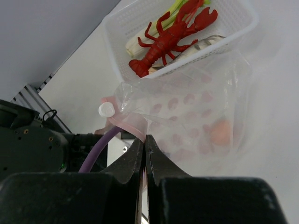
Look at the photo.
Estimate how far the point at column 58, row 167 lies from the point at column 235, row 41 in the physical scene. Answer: 49.0 cm
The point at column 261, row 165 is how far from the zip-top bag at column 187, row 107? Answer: 20.7 cm
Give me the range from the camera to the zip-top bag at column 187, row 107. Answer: 46.8 cm
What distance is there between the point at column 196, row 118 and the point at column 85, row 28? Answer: 58.9 cm
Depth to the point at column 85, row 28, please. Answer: 73.5 cm
